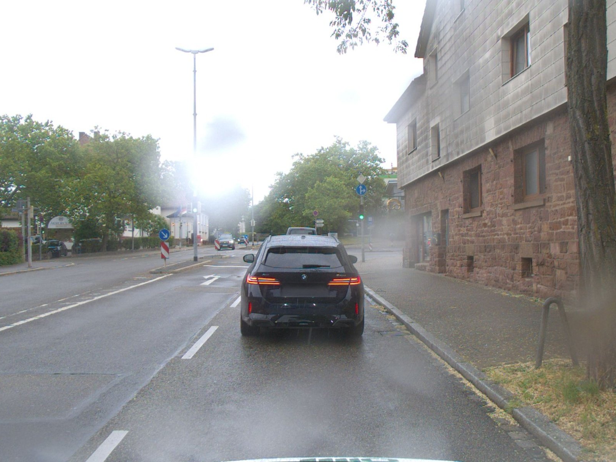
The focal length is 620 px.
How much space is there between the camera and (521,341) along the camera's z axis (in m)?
8.20

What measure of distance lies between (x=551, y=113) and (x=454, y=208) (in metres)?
7.26

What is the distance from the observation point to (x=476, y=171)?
18033 mm

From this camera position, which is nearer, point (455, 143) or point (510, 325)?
point (510, 325)

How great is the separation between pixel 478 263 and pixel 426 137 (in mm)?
6344

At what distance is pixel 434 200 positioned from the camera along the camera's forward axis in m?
21.9

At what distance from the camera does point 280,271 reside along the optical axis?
8.63 metres

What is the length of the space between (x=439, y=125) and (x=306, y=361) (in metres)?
13.9

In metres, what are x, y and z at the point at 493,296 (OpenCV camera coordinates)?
(4.07, 1.37, 13.56)

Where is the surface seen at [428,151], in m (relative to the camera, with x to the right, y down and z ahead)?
(4.19, -2.63, 21.52)

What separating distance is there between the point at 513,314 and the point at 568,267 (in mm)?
1717

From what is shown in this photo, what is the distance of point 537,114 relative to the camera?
12603mm

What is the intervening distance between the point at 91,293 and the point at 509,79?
1131 centimetres

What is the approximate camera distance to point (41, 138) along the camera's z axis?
177 ft

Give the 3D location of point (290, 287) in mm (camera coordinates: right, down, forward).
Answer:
(-241, 740, 8614)

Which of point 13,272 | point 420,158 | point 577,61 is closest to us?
point 577,61

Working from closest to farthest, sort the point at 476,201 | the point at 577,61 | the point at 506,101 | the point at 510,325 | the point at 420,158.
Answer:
the point at 577,61
the point at 510,325
the point at 506,101
the point at 476,201
the point at 420,158

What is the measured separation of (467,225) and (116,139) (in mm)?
43536

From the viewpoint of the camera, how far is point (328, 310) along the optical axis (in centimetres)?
859

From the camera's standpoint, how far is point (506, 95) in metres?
14.4

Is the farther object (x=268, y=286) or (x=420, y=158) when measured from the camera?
(x=420, y=158)

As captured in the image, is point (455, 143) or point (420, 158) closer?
point (455, 143)

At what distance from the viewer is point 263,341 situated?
8550 millimetres
